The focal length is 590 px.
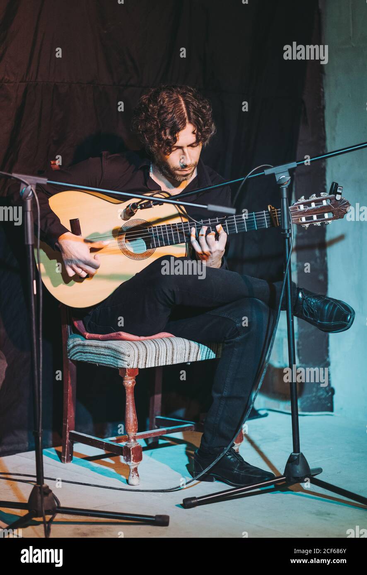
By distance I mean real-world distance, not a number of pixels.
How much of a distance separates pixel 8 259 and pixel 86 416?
84cm

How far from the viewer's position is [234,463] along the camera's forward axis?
7.04 feet

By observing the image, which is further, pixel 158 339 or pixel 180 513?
pixel 158 339

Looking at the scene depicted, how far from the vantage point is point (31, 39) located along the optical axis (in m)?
2.55

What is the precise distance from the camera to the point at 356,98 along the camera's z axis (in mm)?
3109

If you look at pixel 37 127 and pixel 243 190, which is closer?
pixel 37 127

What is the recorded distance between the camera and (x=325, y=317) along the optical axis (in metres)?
2.19

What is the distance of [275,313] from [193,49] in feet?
4.95

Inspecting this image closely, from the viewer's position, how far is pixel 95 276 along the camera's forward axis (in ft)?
7.73

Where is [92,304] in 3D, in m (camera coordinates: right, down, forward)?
(-0.37, 0.07, 2.37)

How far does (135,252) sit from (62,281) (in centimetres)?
32

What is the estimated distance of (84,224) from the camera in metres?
2.39

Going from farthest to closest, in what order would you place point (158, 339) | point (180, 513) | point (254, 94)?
1. point (254, 94)
2. point (158, 339)
3. point (180, 513)

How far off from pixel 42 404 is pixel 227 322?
1.00 meters

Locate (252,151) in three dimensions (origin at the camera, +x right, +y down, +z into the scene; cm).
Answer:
(38, -75, 321)

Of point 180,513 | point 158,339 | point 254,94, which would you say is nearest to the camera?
point 180,513

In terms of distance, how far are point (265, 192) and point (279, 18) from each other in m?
0.93

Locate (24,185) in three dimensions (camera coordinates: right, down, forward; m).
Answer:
(-0.44, -0.28, 1.62)

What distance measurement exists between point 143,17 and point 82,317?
149 cm

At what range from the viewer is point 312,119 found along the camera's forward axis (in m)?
3.30

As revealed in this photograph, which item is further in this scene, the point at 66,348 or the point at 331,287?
the point at 331,287

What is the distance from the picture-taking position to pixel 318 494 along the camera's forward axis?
2.04m

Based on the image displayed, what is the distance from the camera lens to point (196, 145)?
2.54 m
